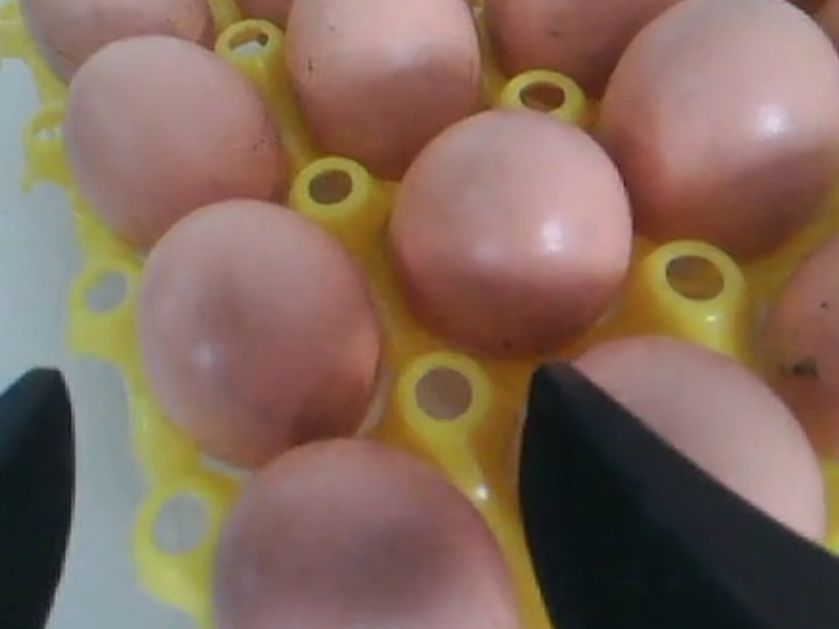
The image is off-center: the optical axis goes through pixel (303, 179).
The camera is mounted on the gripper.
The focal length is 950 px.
what's the x/y/z offset of the brown egg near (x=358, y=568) from the fingertips in centimetres? camera axes: x forward, y right, z up
Answer:
(-0.4, 0.7, -1.6)
